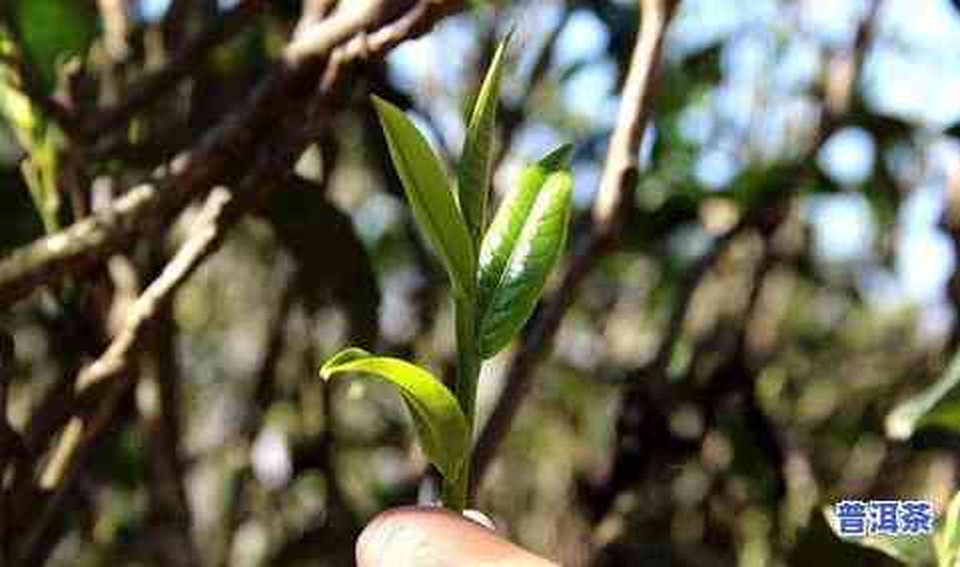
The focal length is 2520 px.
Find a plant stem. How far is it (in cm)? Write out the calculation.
Position in the image: (464, 394)
Opposite edges: (458, 510), (470, 298)
Size in pixels = √((470 - 458)² + (510 - 298)²) = 212 px
True size ≈ 3.4 cm
Distance from the camera = focal length × true size / size in pixels = 2520 × 3.4 / 212 = 40.4 cm
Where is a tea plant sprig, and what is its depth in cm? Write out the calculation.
Position in the image: (472, 270)
Opposite edges: (444, 502), (503, 42)
Size in pixels = √((503 - 444)² + (502 - 42)²) = 464 px
True size ≈ 7.4 cm
Distance from the camera = focal length × true size / size in pixels = 2520 × 7.4 / 464 = 40.2 cm
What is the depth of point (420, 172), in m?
0.40
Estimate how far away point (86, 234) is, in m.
0.55
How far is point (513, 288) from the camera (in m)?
0.41
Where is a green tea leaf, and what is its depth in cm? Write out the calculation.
Position in the image: (521, 250)
Opposite edges: (483, 356), (561, 148)
Size in pixels = √((561 - 483)² + (356 - 148)²) = 222 px
True size ≈ 3.6 cm
Distance from the camera = focal length × true size / size in pixels = 2520 × 3.6 / 222 = 40.9 cm
